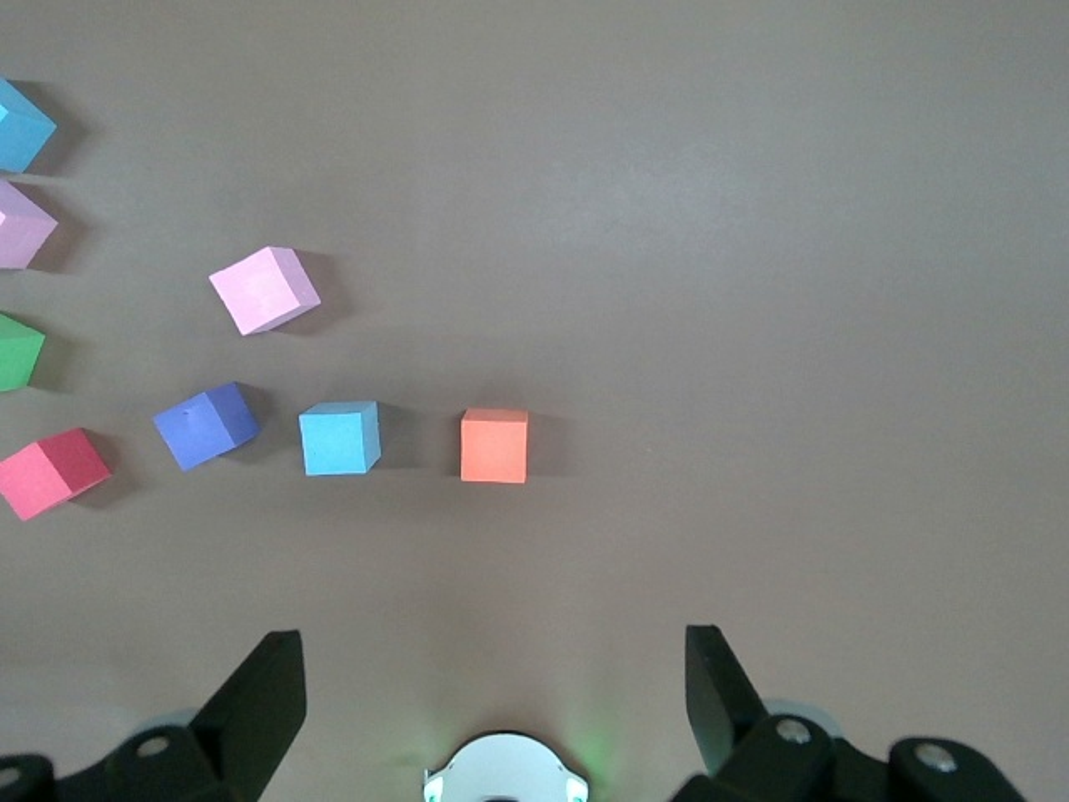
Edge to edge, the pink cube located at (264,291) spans 78 mm.
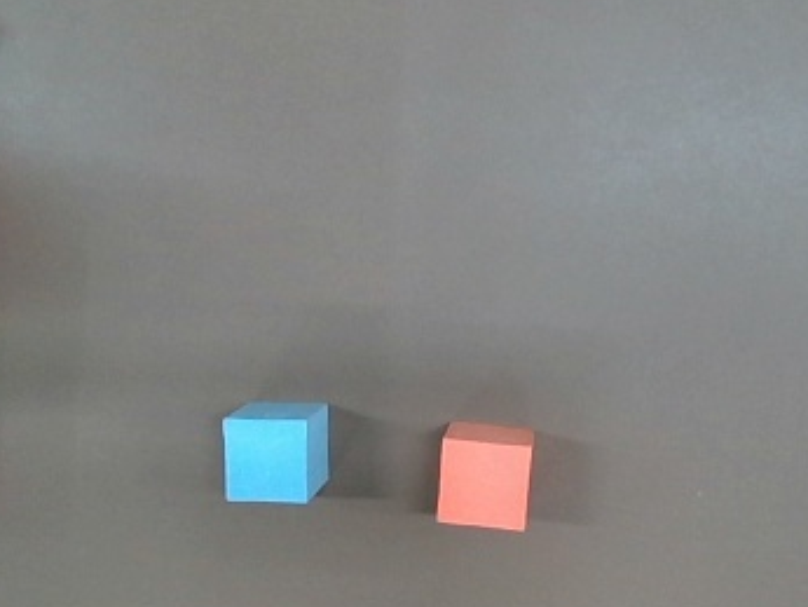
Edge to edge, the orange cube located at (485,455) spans 59 mm.
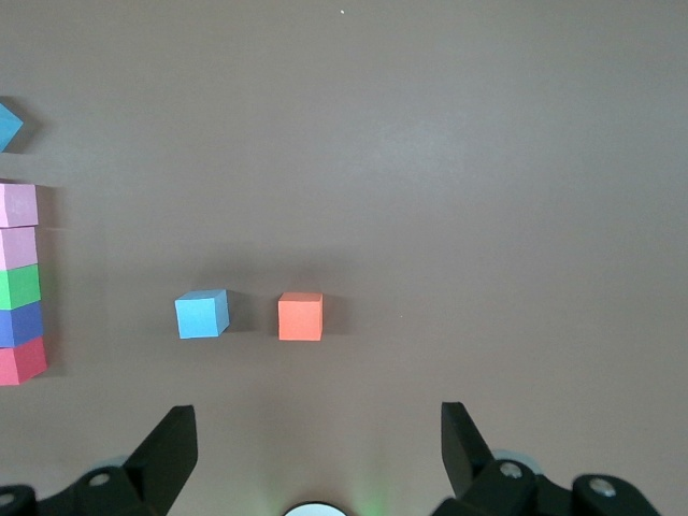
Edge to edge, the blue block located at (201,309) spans 74 mm.
